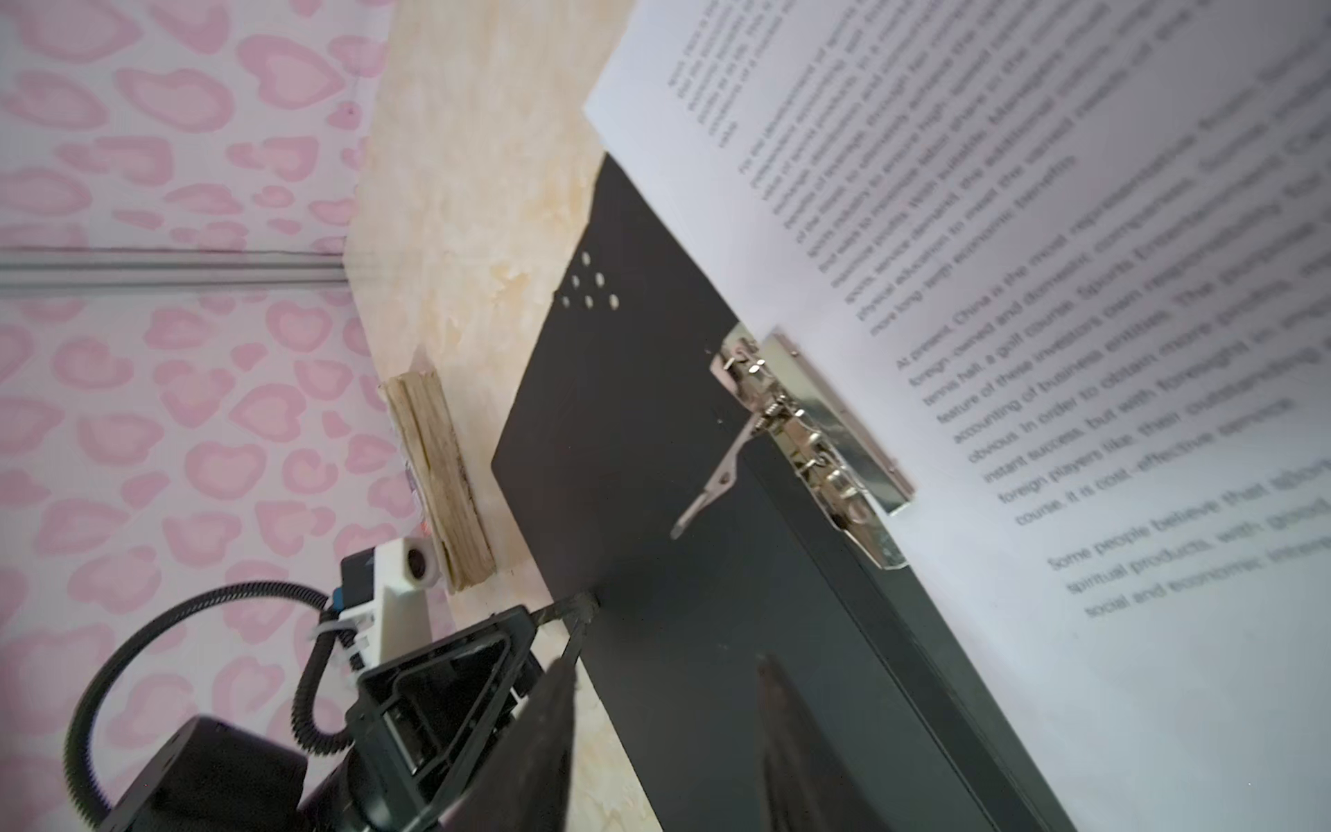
Query: Which is horizontally closer to the image's right edge, the colourful paperback book or the metal clip?
Result: the metal clip
Query: Answer false or true: the colourful paperback book is to the right of the metal clip.
Result: false
